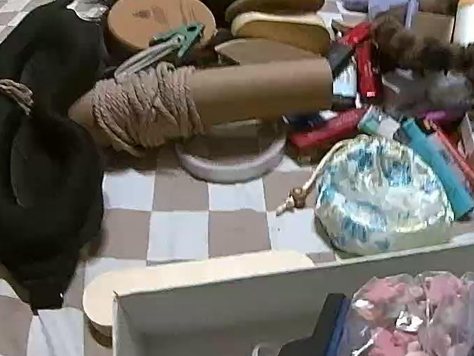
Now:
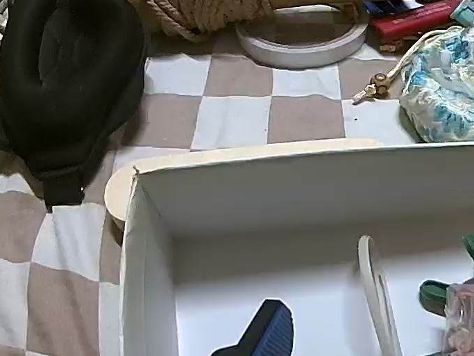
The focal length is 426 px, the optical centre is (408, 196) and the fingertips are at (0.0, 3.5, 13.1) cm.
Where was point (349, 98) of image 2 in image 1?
[272, 210]
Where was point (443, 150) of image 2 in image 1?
[348, 265]
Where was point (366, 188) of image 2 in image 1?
[289, 297]
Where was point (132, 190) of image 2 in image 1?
[115, 310]
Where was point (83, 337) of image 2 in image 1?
out of view
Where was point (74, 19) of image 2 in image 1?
[38, 140]
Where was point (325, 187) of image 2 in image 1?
[257, 299]
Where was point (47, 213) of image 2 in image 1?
[34, 315]
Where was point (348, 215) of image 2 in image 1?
[281, 315]
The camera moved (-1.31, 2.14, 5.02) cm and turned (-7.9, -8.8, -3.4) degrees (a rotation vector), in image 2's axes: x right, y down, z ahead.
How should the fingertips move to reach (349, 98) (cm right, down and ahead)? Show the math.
Match in image 1: (272, 210)
Lens distortion: small
With the camera's turn undone = (272, 210) rotated by (7.9, 8.8, 3.4) degrees = (342, 146)
Parallax in y = 146 - 98 = 48 px
Pixels from centre = 146 - 196 = -50 px
Depth = (focal length * move down - pixels from centre * move ahead) / parallax = (426 * 2.14 - (-50) * 5.02) / 48 = (911.64 - (-251)) / 48 = 1162.64 / 48 = 24.2 cm
Right of the camera = (x - centre x) * depth / focal length = (349 - 408) * 24.2 / 426 = -3.4 cm
Down from the camera = (y - centre y) * depth / focal length = (98 - 196) * 24.2 / 426 = -5.6 cm
Offset = (right, down, depth) - fingertips = (-3.4, -5.6, 24.2) - (0.0, 3.5, 13.1) = (-3.4, -9.1, 11.1) cm
Between the fingers? no
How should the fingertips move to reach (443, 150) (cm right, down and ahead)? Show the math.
Match in image 1: (348, 265)
Lens distortion: small
With the camera's turn undone = (348, 265) rotated by (7.9, 8.8, 3.4) degrees = (412, 204)
Parallax in y = 204 - 150 = 54 px
Pixels from centre = 204 - 196 = 8 px
Depth = (focal length * move down - pixels from centre * move ahead) / parallax = (426 * 2.14 - 8 * 5.02) / 54 = (911.64 - 40.16) / 54 = 871.48 / 54 = 16.1 cm
Right of the camera = (x - centre x) * depth / focal length = (443 - 408) * 16.1 / 426 = 1.3 cm
Down from the camera = (y - centre y) * depth / focal length = (150 - 196) * 16.1 / 426 = -1.7 cm
Offset = (right, down, depth) - fingertips = (1.3, -1.7, 16.1) - (0.0, 3.5, 13.1) = (1.3, -5.2, 3.0) cm
Between the fingers? no
